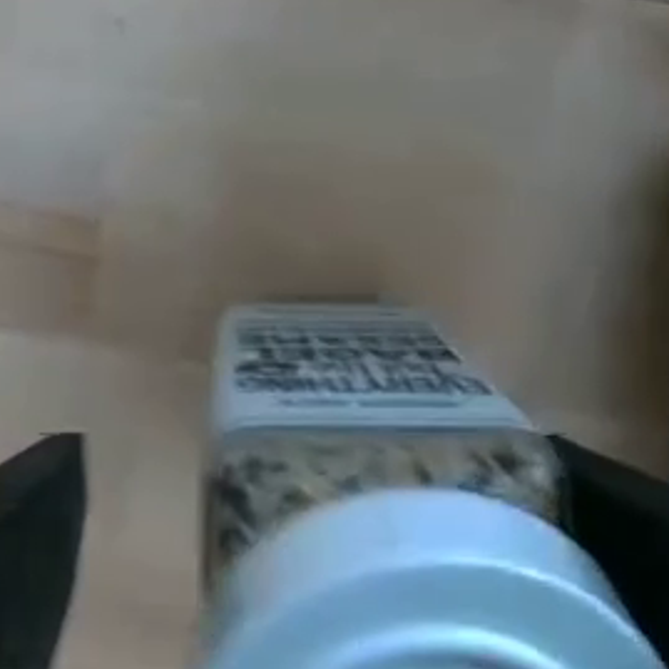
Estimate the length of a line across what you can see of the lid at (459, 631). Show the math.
Real span: about 3.6 cm
Edges: (207, 631), (635, 631)
Span in the image = 635 - 207 = 428 px
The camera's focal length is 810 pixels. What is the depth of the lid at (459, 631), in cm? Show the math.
Depth = focal length * real span / span in the image = 810 * 3.6 / 428 = 6.8 cm
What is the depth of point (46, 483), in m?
0.09
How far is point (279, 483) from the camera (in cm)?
8.7
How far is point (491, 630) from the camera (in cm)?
6.4
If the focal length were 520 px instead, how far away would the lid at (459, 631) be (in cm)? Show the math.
Depth = focal length * real span / span in the image = 520 * 3.6 / 428 = 4.4 cm
